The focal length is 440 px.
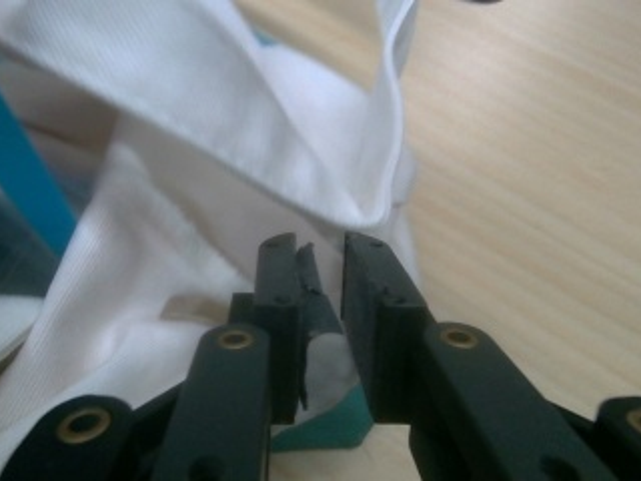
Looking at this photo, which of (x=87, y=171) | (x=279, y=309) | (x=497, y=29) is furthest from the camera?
(x=497, y=29)

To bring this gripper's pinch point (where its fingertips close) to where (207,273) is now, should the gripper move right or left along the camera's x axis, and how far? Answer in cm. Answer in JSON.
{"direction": "left", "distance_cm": 4.0}

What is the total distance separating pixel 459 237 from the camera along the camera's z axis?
0.19 meters

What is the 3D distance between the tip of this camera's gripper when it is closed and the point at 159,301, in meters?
0.07

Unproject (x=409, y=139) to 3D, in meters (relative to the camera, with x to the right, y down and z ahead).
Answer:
(0.041, -0.047, 0.206)

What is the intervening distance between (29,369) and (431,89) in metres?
0.21

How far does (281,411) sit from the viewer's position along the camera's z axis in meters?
0.08

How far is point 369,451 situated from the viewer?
13.7 cm

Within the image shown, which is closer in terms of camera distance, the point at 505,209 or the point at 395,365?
the point at 395,365

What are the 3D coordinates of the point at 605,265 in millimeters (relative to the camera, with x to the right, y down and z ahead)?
(117, 10, 191)

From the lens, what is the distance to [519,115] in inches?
8.81

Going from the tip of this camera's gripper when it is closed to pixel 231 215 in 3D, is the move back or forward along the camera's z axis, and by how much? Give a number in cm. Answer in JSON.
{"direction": "forward", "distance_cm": 5.1}

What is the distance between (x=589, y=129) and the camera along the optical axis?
8.90 inches

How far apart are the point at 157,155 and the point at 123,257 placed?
0.04m

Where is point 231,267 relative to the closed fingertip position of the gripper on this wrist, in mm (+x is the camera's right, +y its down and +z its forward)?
(-32, 4, 49)

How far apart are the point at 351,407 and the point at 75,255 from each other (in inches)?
4.14

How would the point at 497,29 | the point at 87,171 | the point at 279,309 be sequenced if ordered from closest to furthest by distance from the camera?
1. the point at 279,309
2. the point at 87,171
3. the point at 497,29

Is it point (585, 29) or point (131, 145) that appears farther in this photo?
point (585, 29)

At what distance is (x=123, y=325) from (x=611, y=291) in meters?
0.19

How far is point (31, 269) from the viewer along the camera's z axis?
160mm

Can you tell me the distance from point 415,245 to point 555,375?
0.224 ft

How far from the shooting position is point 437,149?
0.676ft

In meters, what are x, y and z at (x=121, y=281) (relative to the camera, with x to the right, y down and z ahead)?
(-0.073, 0.015, 0.154)

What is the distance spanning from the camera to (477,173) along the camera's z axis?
0.20 m

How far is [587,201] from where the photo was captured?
0.20 meters

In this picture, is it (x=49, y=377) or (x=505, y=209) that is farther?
(x=505, y=209)

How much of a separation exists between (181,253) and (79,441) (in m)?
0.11
